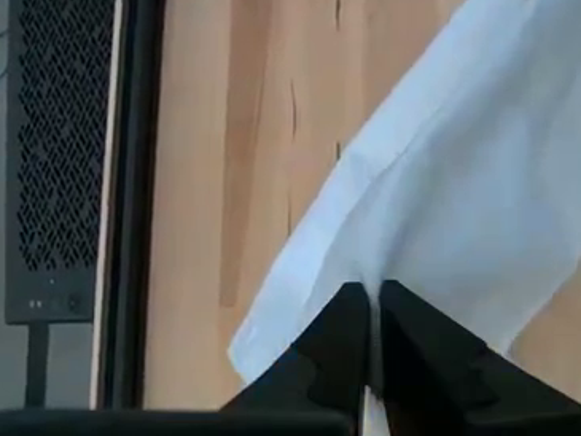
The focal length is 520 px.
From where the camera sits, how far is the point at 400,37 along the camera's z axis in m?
0.292

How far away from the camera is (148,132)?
1.144 ft

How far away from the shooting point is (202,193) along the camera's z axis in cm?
33.5

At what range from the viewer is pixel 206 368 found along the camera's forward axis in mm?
322

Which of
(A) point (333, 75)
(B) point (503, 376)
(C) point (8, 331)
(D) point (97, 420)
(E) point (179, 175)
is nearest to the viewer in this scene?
(D) point (97, 420)

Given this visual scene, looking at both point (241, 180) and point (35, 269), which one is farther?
point (35, 269)

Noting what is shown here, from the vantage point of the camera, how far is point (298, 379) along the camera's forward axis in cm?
6.5

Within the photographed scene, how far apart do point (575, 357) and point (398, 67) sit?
17.9 cm

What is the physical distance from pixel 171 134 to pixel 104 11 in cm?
43.0

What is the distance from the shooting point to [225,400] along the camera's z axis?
0.316 m

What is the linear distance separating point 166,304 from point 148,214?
0.060m

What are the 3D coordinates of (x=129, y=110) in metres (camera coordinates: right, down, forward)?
(-0.103, -0.070, 0.342)

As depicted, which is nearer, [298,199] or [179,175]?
[298,199]

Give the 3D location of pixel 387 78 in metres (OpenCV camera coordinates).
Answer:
(0.056, -0.080, 0.293)

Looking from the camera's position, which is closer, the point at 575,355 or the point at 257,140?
the point at 575,355

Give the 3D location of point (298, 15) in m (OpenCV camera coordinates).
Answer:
(0.005, -0.126, 0.319)

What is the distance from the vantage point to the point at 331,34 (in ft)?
1.014

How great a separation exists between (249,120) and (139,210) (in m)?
0.094

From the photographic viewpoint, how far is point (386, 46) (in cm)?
29.5

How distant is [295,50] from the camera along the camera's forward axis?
31.8cm

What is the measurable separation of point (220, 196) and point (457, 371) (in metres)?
0.274

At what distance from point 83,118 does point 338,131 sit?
0.485 metres

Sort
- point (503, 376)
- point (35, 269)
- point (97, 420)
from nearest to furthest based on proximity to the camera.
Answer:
point (97, 420)
point (503, 376)
point (35, 269)
